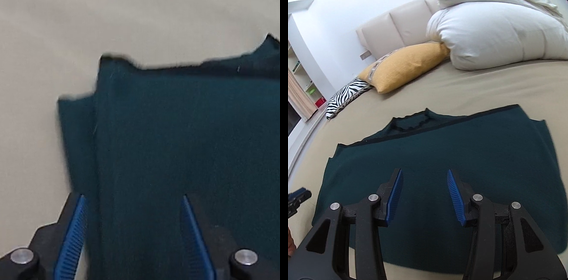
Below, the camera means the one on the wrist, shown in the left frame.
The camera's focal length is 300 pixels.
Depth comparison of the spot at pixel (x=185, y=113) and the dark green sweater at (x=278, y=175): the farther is the spot at pixel (x=185, y=113).
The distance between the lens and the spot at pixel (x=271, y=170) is 20.0 cm.
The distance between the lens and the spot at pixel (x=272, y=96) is 24.6 cm.
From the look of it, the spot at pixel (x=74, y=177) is 19.0 cm from the camera.
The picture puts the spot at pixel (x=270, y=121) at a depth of 22.8 cm.
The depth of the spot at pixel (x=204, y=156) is 20.5 cm.
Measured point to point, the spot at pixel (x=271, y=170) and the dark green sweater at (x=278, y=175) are 0.7 cm apart.
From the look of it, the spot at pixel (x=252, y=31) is 31.8 cm from the camera.
